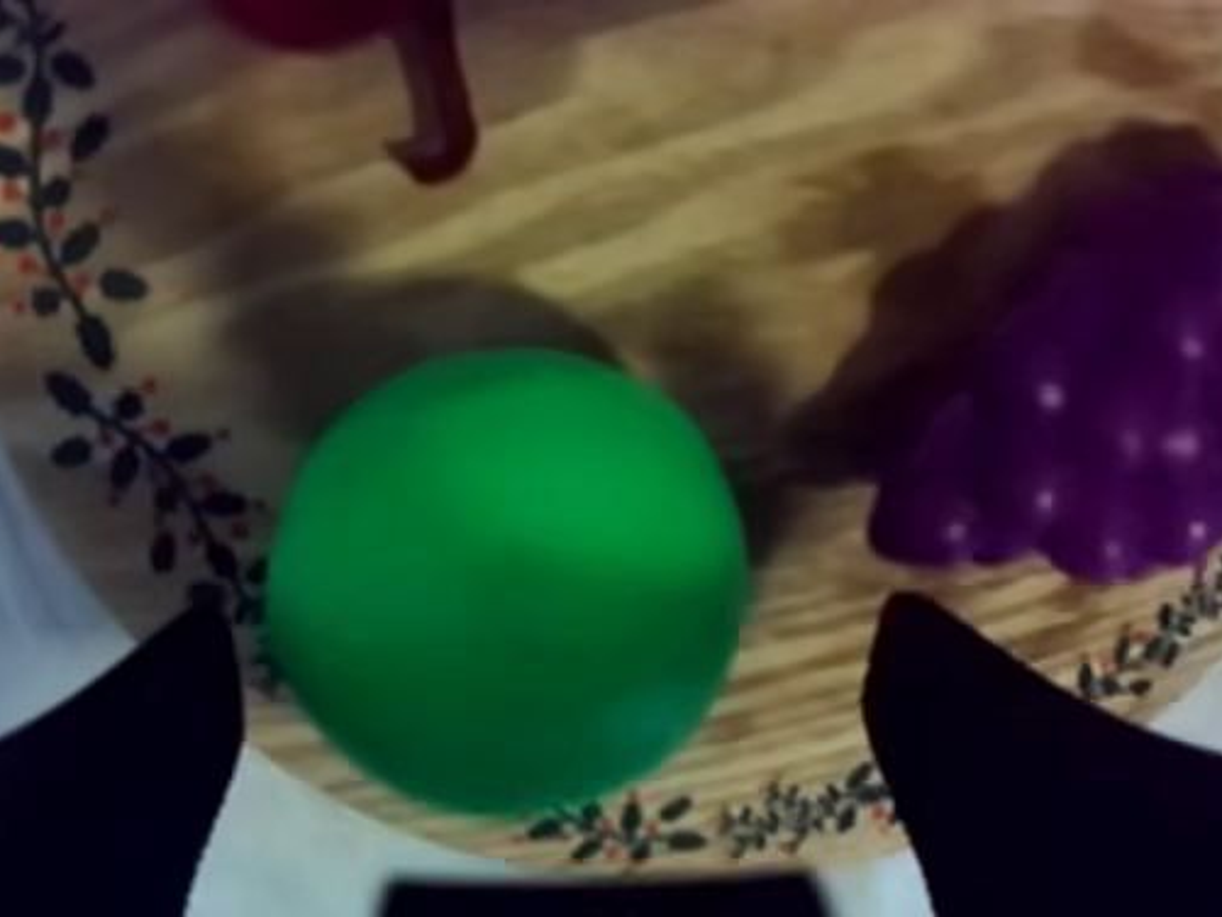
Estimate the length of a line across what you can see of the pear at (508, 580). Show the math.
Physical size ≈ 7.4 cm
Opposite edges: (475, 814), (541, 350)
Size in the image = √((541 − 475)² + (814 − 350)²) = 469 px
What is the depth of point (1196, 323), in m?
0.123
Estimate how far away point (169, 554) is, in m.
0.170
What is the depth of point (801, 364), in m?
0.168
